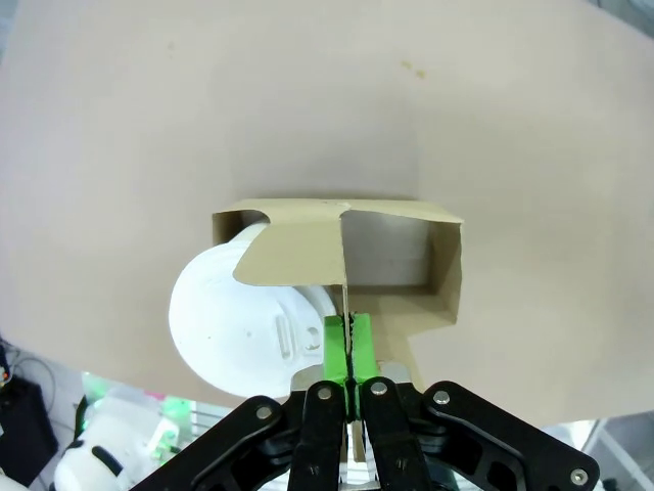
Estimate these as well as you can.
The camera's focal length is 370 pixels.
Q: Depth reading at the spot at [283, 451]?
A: 3.8 in
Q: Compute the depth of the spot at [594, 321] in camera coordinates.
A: 16.5 in
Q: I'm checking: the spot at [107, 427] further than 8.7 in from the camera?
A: yes
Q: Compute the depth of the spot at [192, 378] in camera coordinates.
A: 16.9 in
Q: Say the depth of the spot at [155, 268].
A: 15.8 in
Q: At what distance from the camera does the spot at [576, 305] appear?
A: 16.3 in
